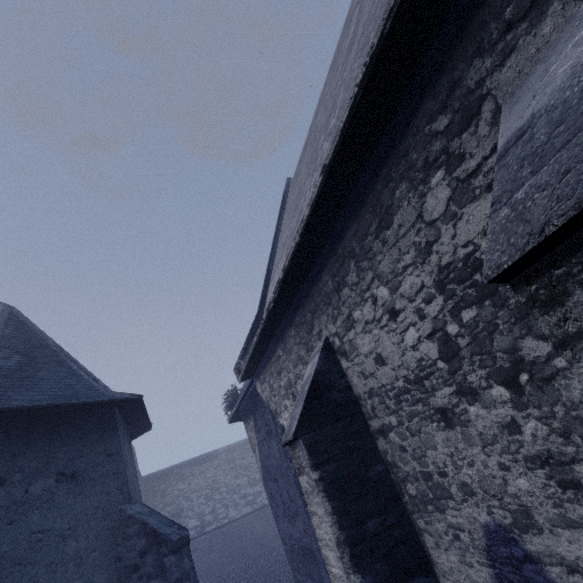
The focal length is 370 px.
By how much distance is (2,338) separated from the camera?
9.03 metres

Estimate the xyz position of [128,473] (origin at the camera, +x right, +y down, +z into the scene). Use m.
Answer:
(-3.91, 4.37, 8.59)

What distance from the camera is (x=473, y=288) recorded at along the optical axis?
304 cm

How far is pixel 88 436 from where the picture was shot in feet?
26.2

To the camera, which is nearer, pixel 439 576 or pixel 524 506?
pixel 524 506

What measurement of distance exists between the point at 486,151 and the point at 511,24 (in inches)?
29.8

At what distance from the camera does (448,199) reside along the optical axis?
122 inches

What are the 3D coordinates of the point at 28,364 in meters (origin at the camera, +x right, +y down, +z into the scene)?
(-6.31, 1.74, 8.52)

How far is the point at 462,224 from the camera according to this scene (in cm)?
302

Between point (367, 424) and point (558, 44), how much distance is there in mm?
4307

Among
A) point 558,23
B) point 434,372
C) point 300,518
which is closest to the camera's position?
point 558,23

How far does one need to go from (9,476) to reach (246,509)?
27.7 metres

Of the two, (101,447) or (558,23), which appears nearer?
(558,23)

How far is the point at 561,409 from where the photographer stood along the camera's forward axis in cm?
260

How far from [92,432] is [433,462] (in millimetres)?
7432

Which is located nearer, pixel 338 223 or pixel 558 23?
pixel 558 23

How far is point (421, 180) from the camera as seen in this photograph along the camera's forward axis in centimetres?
331

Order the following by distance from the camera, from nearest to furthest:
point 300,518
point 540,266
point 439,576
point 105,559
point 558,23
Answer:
point 540,266 → point 558,23 → point 439,576 → point 105,559 → point 300,518

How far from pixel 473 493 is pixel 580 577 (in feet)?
2.89

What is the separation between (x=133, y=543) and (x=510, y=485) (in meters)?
7.40

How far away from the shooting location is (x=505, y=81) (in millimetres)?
2502

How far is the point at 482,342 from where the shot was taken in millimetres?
3066

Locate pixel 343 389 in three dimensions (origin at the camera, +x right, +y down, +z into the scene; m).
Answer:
(0.72, 1.37, 5.11)
